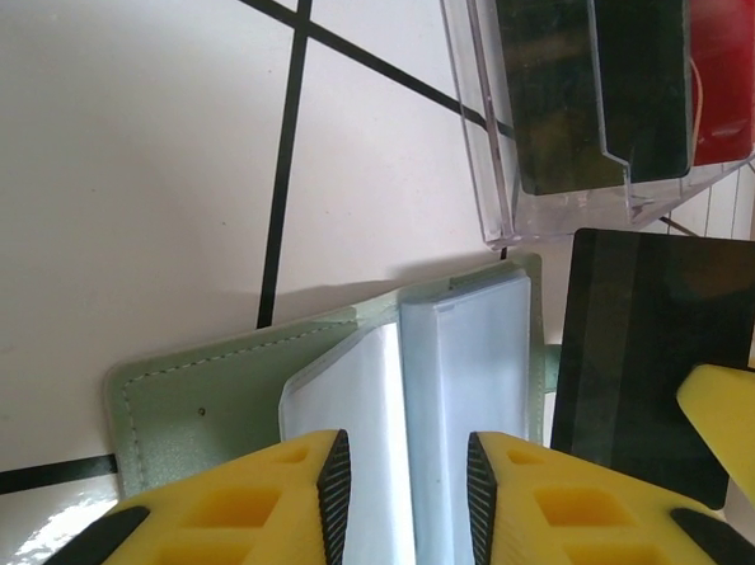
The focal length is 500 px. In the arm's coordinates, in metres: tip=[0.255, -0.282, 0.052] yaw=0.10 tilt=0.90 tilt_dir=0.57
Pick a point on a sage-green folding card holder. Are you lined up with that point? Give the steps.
Sage-green folding card holder: at (191, 410)
Where the gripper would land if lowered straight down: (291, 406)
Offset right in the picture ≈ -0.022 m
Offset up in the picture ≈ 0.004 m
Picture right, in the arm's axes = (cos(yaw), sin(yaw)) = (cos(0.10), sin(0.10)) = (0.995, 0.100)
Picture up, in the arm's axes = (-sin(yaw), cos(yaw)) = (-0.100, 0.995)
Move = offset right × picture right + offset up × picture up = -0.022 × (0.995, 0.100) + 0.004 × (-0.100, 0.995) = (-0.022, 0.002) m
New position = tip + move = (0.255, -0.282) + (-0.022, 0.002) = (0.233, -0.280) m
Length of the move = √((-0.022)² + 0.002²) = 0.022 m
Lined up (within 0.02 m)? 0.022 ≥ 0.02, so no
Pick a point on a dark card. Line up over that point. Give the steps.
Dark card: at (662, 305)
Where the gripper would land if lowered straight down: (291, 406)
Offset right in the picture ≈ 0.103 m
Offset up in the picture ≈ 0.017 m
Picture right, in the arm's axes = (cos(yaw), sin(yaw)) = (cos(0.10), sin(0.10)) = (0.995, 0.100)
Picture up, in the arm's axes = (-sin(yaw), cos(yaw)) = (-0.100, 0.995)
Move = offset right × picture right + offset up × picture up = 0.103 × (0.995, 0.100) + 0.017 × (-0.100, 0.995) = (0.101, 0.027) m
New position = tip + move = (0.255, -0.282) + (0.101, 0.027) = (0.356, -0.255) m
Length of the move = √(0.101² + 0.027²) = 0.105 m
Lined up already (within 0.02 m)? 0.105 ≥ 0.02, so no
